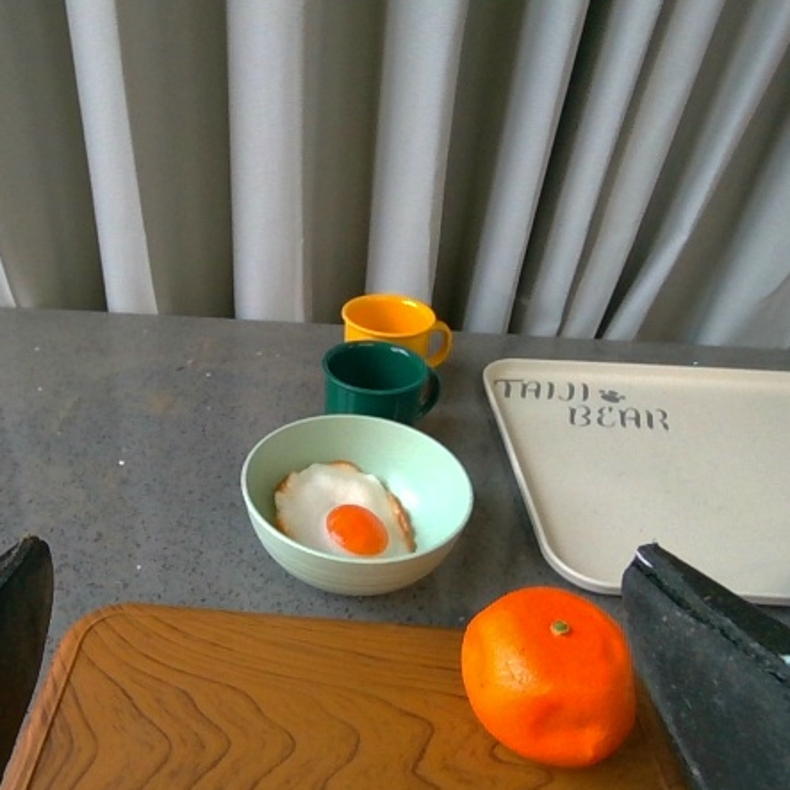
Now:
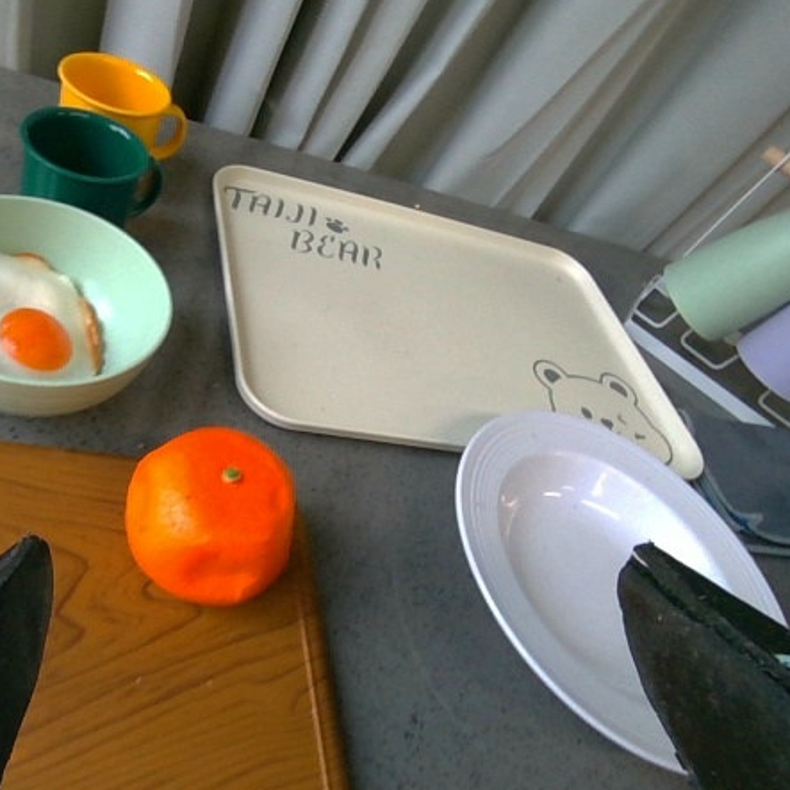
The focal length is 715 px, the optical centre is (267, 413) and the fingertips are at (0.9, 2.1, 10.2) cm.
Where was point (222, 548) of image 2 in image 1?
[564, 698]
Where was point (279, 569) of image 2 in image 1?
[627, 727]
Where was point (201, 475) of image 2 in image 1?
[530, 629]
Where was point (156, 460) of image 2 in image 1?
[484, 620]
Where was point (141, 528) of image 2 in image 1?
[481, 684]
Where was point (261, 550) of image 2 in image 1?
[604, 700]
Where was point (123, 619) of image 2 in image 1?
[476, 781]
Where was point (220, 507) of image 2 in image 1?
[555, 658]
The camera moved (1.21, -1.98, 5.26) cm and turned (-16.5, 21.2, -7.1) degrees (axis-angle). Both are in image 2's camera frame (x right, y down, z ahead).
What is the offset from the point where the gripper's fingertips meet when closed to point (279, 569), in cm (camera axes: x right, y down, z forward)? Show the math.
Match in image 1: (627, 727)
Lens distortion: small
With the camera's turn undone = (627, 727) rotated by (16.5, -21.2, 7.1) degrees = (298, 504)
Parallax in y = 504 - 569 = -65 px
Pixels from centre = 504 - 413 = 91 px
Depth = (focal length × move down - pixels from centre × move ahead) / parallax = (715 × (-1.98) - 91 × 5.26) / (-65) = (-1415.7 - 478.66) / (-65) = -1894.36 / (-65) = 29.1 cm
Right of the camera = (x - centre x) × depth / focal length = (279 - 267) × 29.1 / 715 = 0.5 cm
Down from the camera = (y - centre y) × depth / focal length = (569 - 413) × 29.1 / 715 = 6.3 cm
Offset = (right, down, depth) - fingertips = (0.5, 6.3, 29.1) - (0.9, 2.1, 10.2) = (-0.4, 4.2, 18.9) cm
Between the fingers? no
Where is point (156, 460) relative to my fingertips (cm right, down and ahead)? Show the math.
Match in image 1: (484, 620)
Lens distortion: small
With the camera's turn undone = (484, 620) rotated by (16.5, -21.2, 7.1) degrees = (196, 411)
Parallax in y = 411 - 460 = -49 px
Pixels from centre = 411 - 413 = -2 px
Depth = (focal length × move down - pixels from centre × move ahead) / parallax = (715 × (-1.98) - (-2) × 5.26) / (-49) = (-1415.7 - (-10.52)) / (-49) = -1405.18 / (-49) = 28.7 cm
Right of the camera = (x - centre x) × depth / focal length = (156 - 267) × 28.7 / 715 = -4.5 cm
Down from the camera = (y - centre y) × depth / focal length = (460 - 413) × 28.7 / 715 = 1.9 cm
Offset = (right, down, depth) - fingertips = (-4.5, 1.9, 28.7) - (0.9, 2.1, 10.2) = (-5.4, -0.2, 18.5) cm
Between the fingers? no
